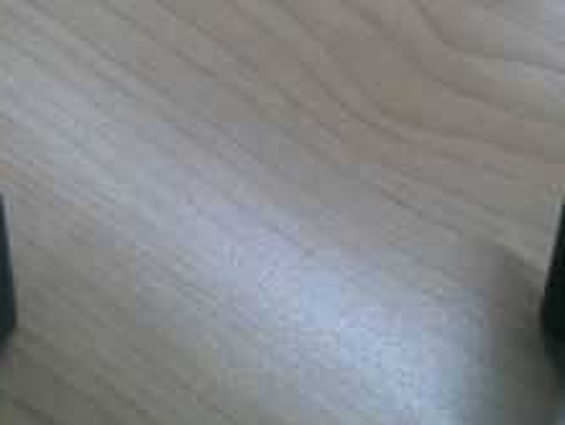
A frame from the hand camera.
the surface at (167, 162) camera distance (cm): 11
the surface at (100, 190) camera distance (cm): 11
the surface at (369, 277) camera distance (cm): 10
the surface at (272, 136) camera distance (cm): 11
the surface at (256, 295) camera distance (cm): 10
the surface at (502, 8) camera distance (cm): 13
